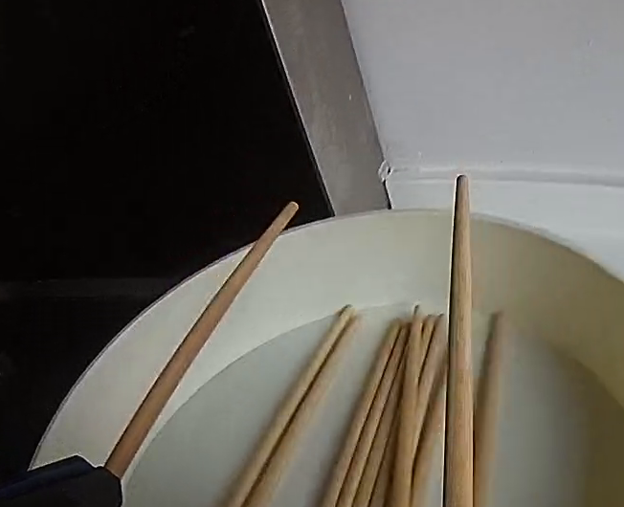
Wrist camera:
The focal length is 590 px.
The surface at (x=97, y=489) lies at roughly 15.3 centimetres from the camera.
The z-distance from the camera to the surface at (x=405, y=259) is 29.9 centimetres.
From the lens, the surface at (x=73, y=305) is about 51.9 centimetres away.
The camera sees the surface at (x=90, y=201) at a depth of 44.4 centimetres.
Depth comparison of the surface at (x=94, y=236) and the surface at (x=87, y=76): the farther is the surface at (x=94, y=236).
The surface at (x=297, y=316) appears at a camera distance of 32.9 centimetres.
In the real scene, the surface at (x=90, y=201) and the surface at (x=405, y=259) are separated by 27.1 centimetres, point to point.
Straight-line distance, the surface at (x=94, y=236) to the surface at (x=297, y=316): 23.1 centimetres.
